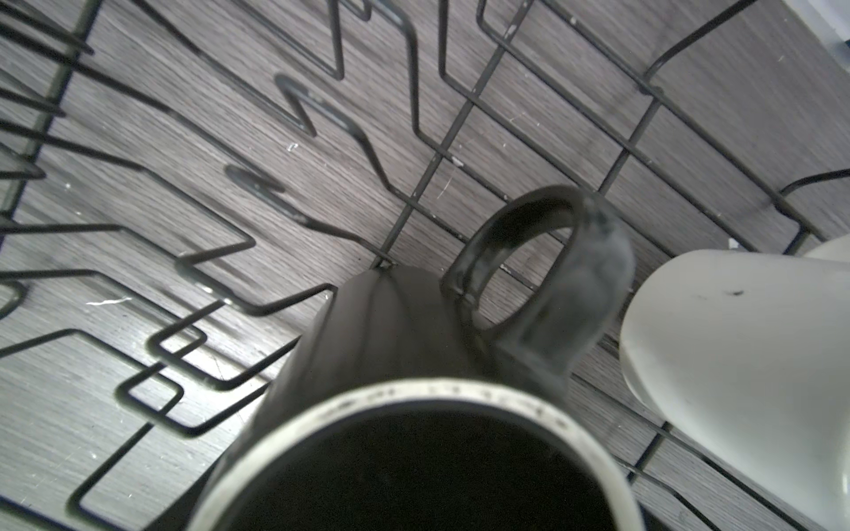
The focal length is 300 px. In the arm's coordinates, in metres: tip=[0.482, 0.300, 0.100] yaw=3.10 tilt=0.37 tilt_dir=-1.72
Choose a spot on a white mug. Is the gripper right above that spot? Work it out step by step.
White mug: pixel (736, 350)
Spot straight below the gripper: (396, 347)
Error right in the picture: about 0.121 m
Error up in the picture: about 0.022 m
Picture right, in the arm's axes = (cos(yaw), sin(yaw)) = (cos(3.10), sin(3.10)) = (-0.999, 0.042)
Picture up, in the arm's axes = (-sin(yaw), cos(yaw)) = (-0.042, -0.999)
Move = error right * picture right + error up * picture up = 0.121 * (-0.999, 0.042) + 0.022 * (-0.042, -0.999) = (-0.122, -0.017) m
New position = tip + move = (0.482, 0.300) + (-0.122, -0.017) = (0.360, 0.283) m
Length of the move = sqrt((-0.122)^2 + (-0.017)^2) = 0.123 m
Lined up (within 0.02 m)? 0.123 >= 0.02, so no
